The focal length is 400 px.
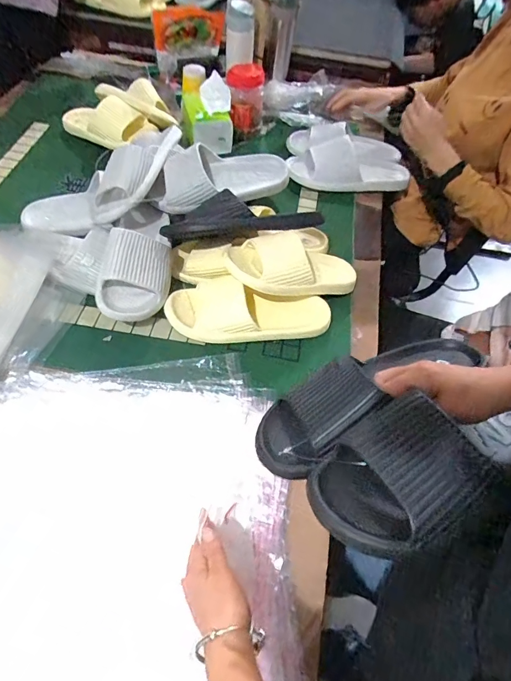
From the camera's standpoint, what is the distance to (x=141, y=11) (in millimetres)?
1147

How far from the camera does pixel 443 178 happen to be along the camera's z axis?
86.9cm

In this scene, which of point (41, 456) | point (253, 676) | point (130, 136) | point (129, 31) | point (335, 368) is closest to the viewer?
point (253, 676)

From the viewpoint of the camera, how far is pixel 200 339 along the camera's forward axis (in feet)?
2.091

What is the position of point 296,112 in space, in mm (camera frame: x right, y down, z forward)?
(108, -601, 1053)

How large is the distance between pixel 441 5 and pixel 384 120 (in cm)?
70.1

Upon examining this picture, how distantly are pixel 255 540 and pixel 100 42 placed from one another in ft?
4.699

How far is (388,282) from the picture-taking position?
1111 mm

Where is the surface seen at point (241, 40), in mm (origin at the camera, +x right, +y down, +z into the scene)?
(-32, -679, 903)

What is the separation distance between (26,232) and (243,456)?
1.866ft

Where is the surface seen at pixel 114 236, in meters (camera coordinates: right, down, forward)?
(-0.215, -0.159, 0.613)

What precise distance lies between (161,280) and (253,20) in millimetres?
701

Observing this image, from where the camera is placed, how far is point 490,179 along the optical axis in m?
0.873

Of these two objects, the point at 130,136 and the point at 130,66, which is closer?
the point at 130,136

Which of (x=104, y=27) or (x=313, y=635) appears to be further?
(x=104, y=27)

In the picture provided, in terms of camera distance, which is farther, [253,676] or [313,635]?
[313,635]

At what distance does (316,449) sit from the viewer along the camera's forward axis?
38.3 centimetres

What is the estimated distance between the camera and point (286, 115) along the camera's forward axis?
1.057 m

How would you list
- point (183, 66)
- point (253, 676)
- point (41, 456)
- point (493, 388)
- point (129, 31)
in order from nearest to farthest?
1. point (253, 676)
2. point (493, 388)
3. point (41, 456)
4. point (183, 66)
5. point (129, 31)

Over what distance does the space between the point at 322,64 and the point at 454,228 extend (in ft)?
2.010

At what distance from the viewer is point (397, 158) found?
0.984 m

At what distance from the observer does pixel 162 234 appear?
0.680 metres

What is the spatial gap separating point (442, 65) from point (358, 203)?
4.720 ft
